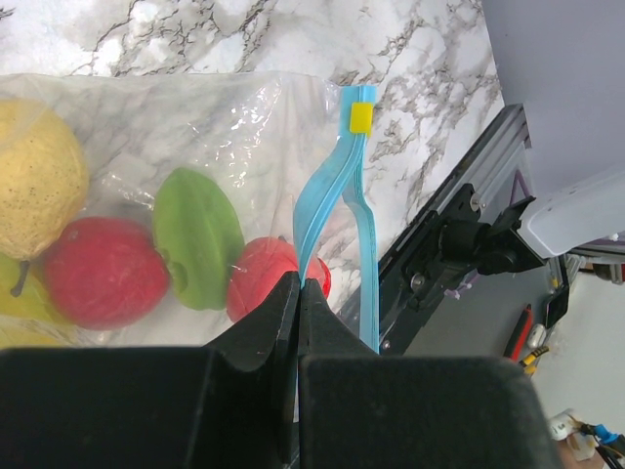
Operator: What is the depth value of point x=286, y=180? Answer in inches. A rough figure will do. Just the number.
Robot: 15
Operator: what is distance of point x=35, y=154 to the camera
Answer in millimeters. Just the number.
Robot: 209
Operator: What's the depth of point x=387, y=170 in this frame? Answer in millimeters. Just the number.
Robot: 479
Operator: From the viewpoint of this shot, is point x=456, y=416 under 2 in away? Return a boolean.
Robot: True
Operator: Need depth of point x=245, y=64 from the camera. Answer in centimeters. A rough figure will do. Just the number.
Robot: 34
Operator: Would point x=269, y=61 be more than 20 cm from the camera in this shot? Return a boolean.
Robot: True
